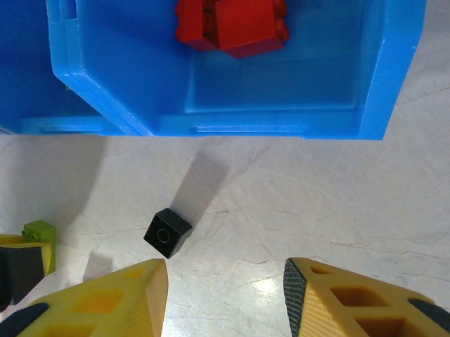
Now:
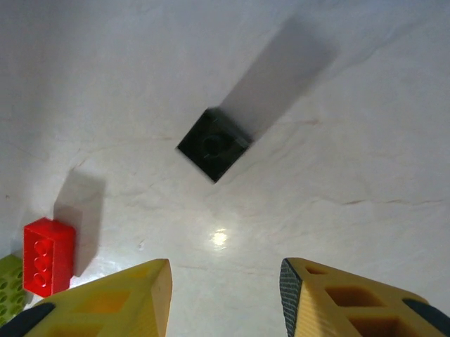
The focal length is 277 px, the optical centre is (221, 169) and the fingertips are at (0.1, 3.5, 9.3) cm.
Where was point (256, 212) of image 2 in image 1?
[206, 273]
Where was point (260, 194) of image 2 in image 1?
[205, 260]
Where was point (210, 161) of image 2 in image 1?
[163, 245]
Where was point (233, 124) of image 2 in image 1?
[179, 217]
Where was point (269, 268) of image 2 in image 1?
[223, 314]
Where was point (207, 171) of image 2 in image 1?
[162, 252]
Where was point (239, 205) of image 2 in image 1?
[195, 269]
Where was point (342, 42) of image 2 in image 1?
[230, 162]
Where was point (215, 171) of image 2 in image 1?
[167, 252]
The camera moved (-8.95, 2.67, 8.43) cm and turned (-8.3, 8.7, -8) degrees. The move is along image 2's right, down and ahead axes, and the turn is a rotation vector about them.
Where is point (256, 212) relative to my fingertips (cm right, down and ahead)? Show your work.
In image 1: (206, 273)
Lens distortion: small
With the camera's turn undone = (206, 273) rotated by (8.3, -8.7, 8) degrees = (153, 225)
Shift in x = 153 - 256 = -103 px
Pixels from centre = 153 - 221 = -68 px
Depth = (focal length · move right - pixels from centre · move ahead) / shift = (277 · (-8.95) - (-68) · 8.43) / (-103) = (-2479.15 - (-573.24)) / (-103) = -1905.91 / (-103) = 18.5 cm
Right of the camera = (x - centre x) · depth / focal length = (256 - 221) · 18.5 / 277 = 2.3 cm
Down from the camera = (y - centre y) · depth / focal length = (212 - 169) · 18.5 / 277 = 2.9 cm
From the fingertips = (right, down, depth) - fingertips = (2.3, 2.9, 18.5) - (0.1, 3.5, 9.3) = (2.2, -0.6, 9.2) cm
Would closing now pinch that exact spot? no
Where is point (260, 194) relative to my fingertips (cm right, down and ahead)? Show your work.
In image 1: (205, 260)
Lens distortion: small
With the camera's turn undone = (205, 260) rotated by (8.3, -8.7, 8) degrees = (154, 213)
Shift in x = 154 - 260 = -106 px
Pixels from centre = 154 - 221 = -67 px
Depth = (focal length · move right - pixels from centre · move ahead) / shift = (277 · (-8.95) - (-67) · 8.43) / (-106) = (-2479.15 - (-564.81)) / (-106) = -1914.34 / (-106) = 18.1 cm
Right of the camera = (x - centre x) · depth / focal length = (260 - 221) · 18.1 / 277 = 2.5 cm
Down from the camera = (y - centre y) · depth / focal length = (194 - 169) · 18.1 / 277 = 1.6 cm
From the fingertips = (right, down, depth) - fingertips = (2.5, 1.6, 18.1) - (0.1, 3.5, 9.3) = (2.4, -1.9, 8.8) cm
Would closing now pinch that exact spot? no
